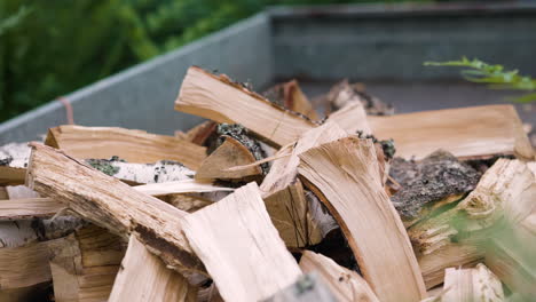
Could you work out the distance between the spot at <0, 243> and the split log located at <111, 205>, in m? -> 0.19
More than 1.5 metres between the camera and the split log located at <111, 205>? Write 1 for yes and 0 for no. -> 0
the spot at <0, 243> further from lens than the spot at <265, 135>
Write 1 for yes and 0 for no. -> 0
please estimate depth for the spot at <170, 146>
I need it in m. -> 1.45
